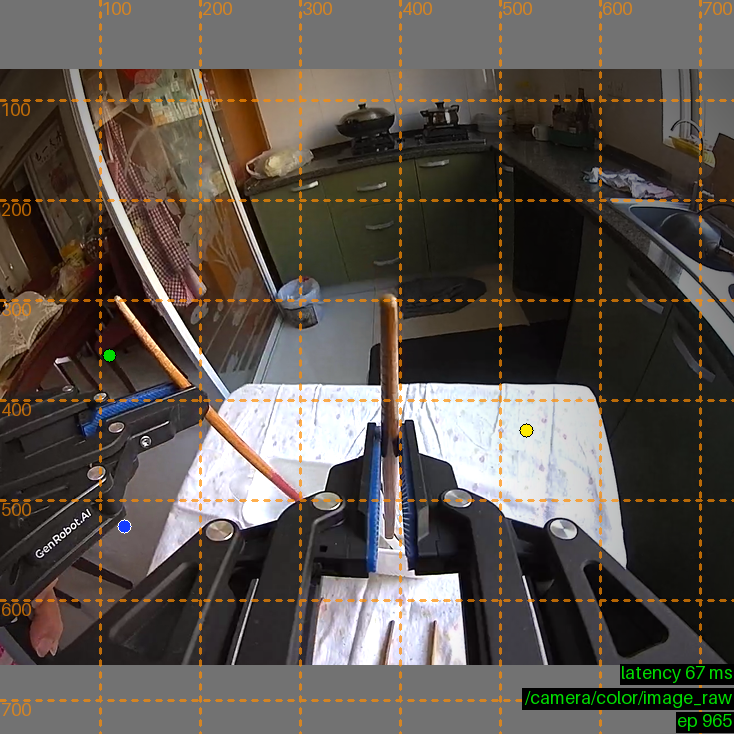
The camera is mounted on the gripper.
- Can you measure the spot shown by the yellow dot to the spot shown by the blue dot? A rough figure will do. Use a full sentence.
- A string stretched from the spot shown by the yellow dot to the spot shown by the blue dot would measure 1722 mm.
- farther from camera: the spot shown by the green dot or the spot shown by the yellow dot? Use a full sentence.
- Between the spot shown by the green dot and the spot shown by the yellow dot, the more distant from the lens is the spot shown by the green dot.
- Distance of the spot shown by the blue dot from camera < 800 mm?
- no
